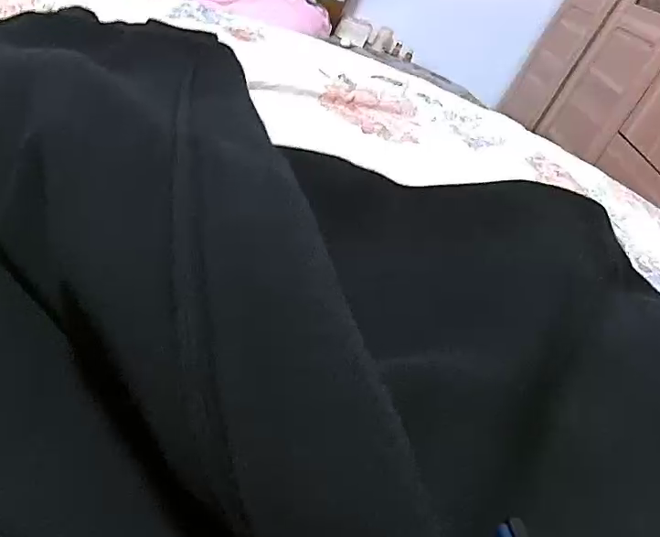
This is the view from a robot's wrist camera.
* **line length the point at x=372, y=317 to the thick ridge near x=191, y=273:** 7.3 cm.
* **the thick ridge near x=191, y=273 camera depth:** 13.0 cm.
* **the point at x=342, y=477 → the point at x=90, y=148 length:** 12.5 cm.
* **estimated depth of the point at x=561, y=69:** 146.2 cm.
